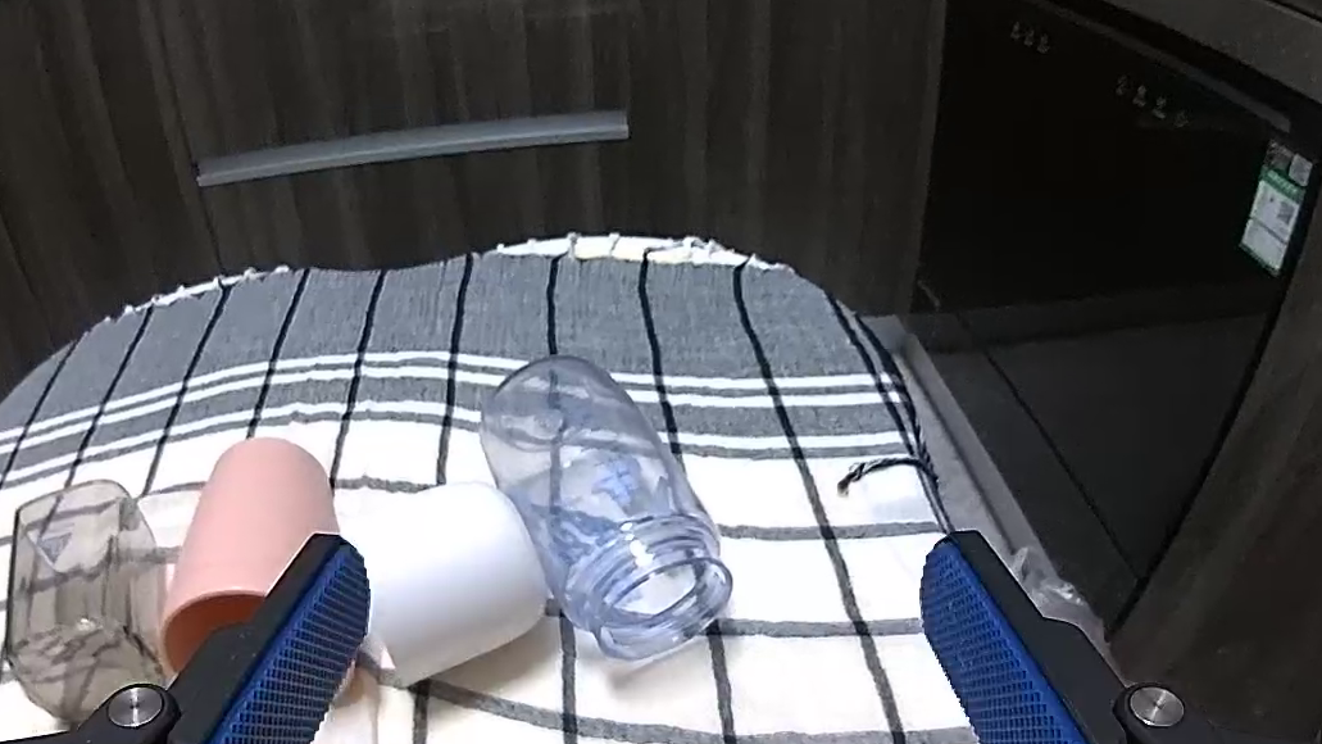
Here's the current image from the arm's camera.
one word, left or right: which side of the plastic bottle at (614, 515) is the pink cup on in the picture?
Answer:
left
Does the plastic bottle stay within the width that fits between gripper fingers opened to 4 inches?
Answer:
Yes
